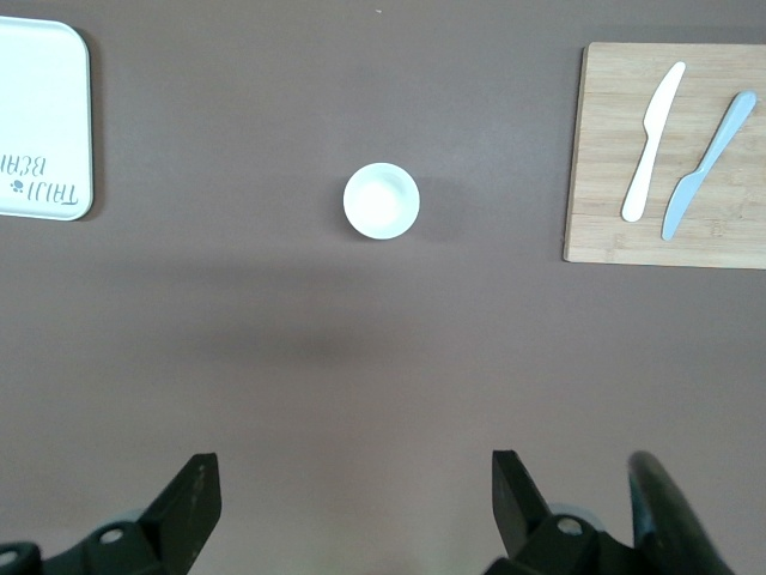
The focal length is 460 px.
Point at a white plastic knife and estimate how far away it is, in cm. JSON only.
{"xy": [658, 110], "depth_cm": 50.0}
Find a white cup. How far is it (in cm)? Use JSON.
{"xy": [381, 198], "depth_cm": 47.7}
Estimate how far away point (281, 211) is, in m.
0.552
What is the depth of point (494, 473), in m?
0.147
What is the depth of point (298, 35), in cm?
51.6
